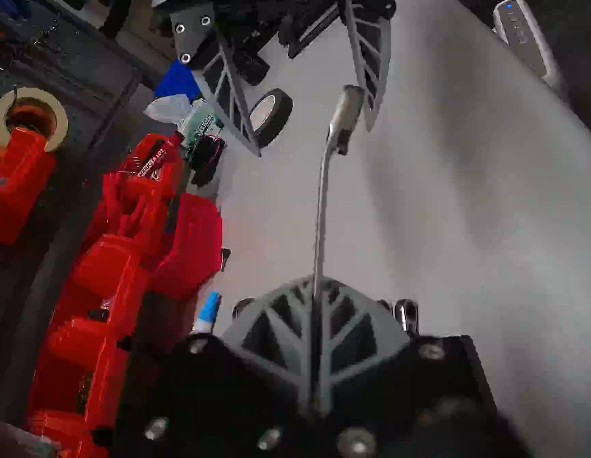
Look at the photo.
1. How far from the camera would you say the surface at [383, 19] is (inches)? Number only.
6.5
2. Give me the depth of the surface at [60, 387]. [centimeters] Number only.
40.7
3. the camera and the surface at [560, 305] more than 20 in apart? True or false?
False
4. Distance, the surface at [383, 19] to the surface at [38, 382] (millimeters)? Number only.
543
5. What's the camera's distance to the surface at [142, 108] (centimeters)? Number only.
79.4
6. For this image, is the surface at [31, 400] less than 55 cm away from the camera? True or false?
True
